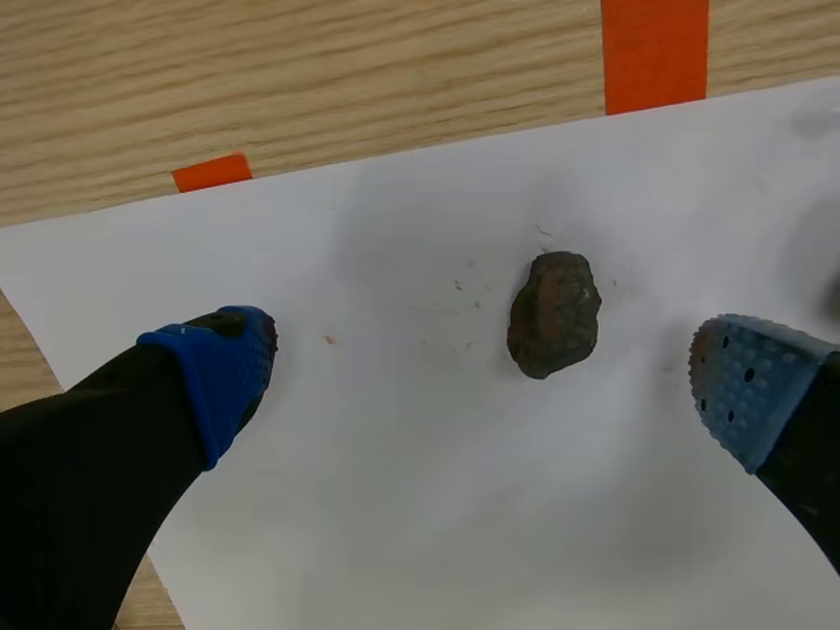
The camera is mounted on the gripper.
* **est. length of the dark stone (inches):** 1
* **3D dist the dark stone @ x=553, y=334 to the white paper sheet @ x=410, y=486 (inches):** 3
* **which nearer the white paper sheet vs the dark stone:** dark stone
